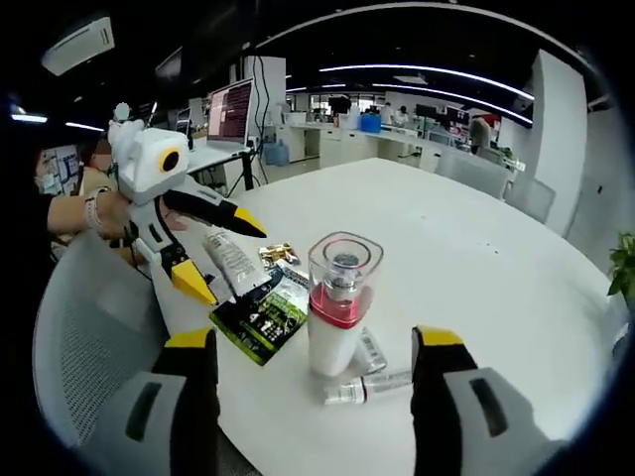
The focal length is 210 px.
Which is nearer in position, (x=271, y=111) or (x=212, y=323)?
(x=212, y=323)

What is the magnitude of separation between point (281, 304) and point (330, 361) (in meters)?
0.128

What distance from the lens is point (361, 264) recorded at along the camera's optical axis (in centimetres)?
11.1

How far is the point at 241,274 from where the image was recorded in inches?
12.18

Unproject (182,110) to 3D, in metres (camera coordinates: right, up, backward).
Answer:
(-1.018, 0.971, -1.132)

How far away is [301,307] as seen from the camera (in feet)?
0.896

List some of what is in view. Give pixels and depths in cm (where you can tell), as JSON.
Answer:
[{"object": "lit monitor", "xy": [230, 109], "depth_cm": 58.0}, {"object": "small gold wrapper", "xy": [278, 254], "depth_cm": 37.3}, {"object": "small clear vial", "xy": [369, 387]}, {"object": "long silver foil pack", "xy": [231, 260], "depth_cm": 32.6}]

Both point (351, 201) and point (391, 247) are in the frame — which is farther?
point (351, 201)

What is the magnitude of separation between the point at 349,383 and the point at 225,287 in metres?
0.232

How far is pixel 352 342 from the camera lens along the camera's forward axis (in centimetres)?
15.0

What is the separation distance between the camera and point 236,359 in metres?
0.206

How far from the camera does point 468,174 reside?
91.7cm

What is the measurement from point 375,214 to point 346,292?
1.377ft

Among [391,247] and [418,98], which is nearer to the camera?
[391,247]

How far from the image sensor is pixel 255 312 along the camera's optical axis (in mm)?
263

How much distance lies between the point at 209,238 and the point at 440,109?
211.50 inches

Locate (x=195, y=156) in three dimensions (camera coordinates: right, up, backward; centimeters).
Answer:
(-41.3, 28.2, -59.9)

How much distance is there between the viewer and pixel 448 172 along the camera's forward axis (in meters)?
1.001
